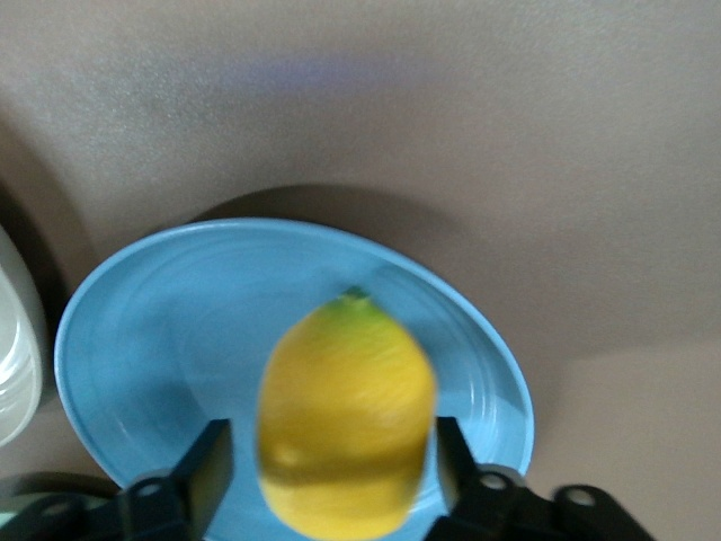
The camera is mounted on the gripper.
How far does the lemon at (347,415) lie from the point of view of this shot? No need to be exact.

0.14 metres, roughly.

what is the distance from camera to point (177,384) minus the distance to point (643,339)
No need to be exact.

0.04 metres.

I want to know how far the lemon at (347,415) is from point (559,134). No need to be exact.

They're about 0.11 metres apart.

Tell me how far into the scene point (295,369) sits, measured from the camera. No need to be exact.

Around 0.14 metres.

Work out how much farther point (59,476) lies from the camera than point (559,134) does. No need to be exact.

0.13 metres, approximately.

